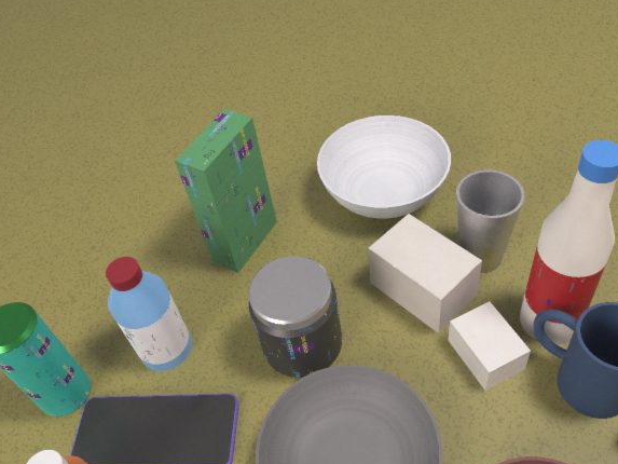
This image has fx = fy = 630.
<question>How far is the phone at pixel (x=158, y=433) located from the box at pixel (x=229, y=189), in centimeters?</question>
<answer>~25.0 centimetres</answer>
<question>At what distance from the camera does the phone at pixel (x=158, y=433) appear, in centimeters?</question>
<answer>~60.8 centimetres</answer>
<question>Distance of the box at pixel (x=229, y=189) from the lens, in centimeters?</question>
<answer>~65.9 centimetres</answer>
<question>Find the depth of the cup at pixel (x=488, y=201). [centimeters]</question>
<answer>~67.7 centimetres</answer>
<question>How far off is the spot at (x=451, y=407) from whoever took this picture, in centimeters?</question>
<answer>~59.8 centimetres</answer>
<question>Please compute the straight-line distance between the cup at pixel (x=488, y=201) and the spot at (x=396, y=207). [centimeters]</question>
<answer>~9.8 centimetres</answer>
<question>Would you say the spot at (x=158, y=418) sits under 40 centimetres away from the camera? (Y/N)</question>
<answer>N</answer>
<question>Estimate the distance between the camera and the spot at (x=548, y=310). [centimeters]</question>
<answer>~57.0 centimetres</answer>
